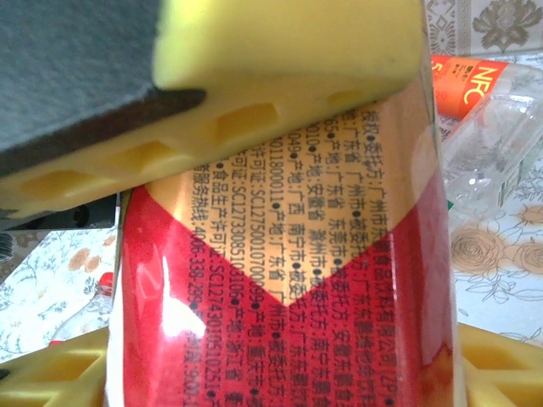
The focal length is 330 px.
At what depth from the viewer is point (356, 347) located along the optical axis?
5.3 centimetres

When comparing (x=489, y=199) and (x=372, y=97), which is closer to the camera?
(x=372, y=97)

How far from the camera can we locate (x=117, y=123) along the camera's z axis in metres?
0.035

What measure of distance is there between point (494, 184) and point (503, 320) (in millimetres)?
98

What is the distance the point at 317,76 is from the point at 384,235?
2.8 cm

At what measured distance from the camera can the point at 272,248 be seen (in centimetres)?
5.5

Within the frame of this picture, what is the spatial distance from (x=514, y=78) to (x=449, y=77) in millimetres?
53

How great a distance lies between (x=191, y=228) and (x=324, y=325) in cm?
2.7

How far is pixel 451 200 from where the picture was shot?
0.250 metres

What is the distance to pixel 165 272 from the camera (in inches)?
2.20

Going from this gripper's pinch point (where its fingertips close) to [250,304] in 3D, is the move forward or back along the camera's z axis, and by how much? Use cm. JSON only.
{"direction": "back", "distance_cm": 3.9}

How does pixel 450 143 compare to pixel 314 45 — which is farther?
pixel 450 143

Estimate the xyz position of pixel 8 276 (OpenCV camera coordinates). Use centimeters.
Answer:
(-44.1, 12.2, 54.3)

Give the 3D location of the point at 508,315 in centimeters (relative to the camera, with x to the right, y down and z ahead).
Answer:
(16.3, 7.7, 22.7)

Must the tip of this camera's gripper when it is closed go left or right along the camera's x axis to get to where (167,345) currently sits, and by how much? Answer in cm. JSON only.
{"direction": "left", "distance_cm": 1.9}

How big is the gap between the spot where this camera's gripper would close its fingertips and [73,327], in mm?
406

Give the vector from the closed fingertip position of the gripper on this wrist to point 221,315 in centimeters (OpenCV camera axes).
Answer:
(-1.0, -1.7, -3.9)

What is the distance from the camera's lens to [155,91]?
0.111 feet

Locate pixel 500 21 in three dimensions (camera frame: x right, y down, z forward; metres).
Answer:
(0.273, -0.220, 0.396)

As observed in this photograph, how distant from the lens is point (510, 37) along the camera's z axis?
40.4 centimetres

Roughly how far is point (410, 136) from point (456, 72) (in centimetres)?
32.2

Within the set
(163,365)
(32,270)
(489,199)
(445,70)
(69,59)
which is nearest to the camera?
(69,59)

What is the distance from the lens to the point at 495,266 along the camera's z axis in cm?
25.0

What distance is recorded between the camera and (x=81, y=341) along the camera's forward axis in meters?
0.074

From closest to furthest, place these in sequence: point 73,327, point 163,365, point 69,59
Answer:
point 69,59 < point 163,365 < point 73,327

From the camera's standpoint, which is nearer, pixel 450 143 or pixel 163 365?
pixel 163 365

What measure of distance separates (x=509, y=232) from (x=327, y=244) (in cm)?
27.3
